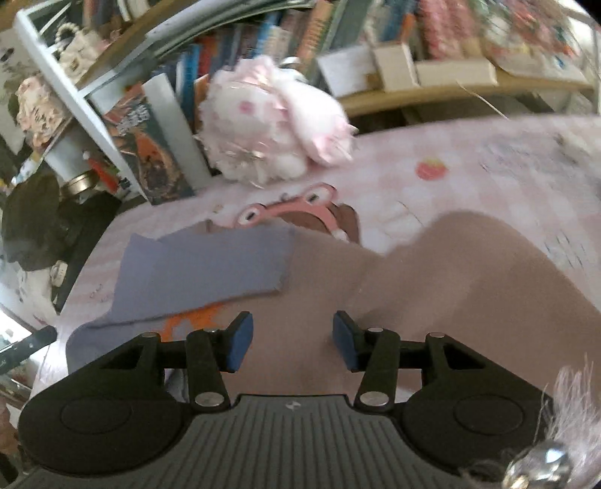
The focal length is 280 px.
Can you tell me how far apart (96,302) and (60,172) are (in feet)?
1.94

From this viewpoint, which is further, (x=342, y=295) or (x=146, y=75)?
(x=146, y=75)

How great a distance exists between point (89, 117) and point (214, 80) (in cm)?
33.8

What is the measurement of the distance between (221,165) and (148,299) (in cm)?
23.4

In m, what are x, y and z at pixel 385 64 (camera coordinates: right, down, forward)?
(0.139, -0.272, 0.327)

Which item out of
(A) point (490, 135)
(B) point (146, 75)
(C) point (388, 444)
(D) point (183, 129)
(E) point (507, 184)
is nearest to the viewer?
(C) point (388, 444)

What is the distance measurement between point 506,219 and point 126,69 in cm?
84.6

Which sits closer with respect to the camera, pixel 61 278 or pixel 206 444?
pixel 206 444

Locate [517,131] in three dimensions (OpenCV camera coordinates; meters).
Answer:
(0.302, -0.158, 0.256)

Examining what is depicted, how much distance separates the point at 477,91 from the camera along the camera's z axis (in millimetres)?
285

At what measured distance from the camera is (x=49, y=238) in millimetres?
548

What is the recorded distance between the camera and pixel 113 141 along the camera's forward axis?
1.573 feet

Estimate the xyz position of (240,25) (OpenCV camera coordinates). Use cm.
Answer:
(-8.1, -36.6, 34.2)

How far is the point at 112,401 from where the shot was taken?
48 millimetres

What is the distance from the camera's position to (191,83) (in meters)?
0.44

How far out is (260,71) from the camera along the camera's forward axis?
30.0 cm

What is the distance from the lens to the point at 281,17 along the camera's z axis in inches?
13.27

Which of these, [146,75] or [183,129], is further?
[146,75]

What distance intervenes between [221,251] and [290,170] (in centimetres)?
14.0

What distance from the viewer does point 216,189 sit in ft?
1.53

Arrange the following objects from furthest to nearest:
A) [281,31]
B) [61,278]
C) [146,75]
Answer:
1. [146,75]
2. [61,278]
3. [281,31]

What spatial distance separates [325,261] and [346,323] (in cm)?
15.3

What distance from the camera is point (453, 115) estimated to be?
330mm
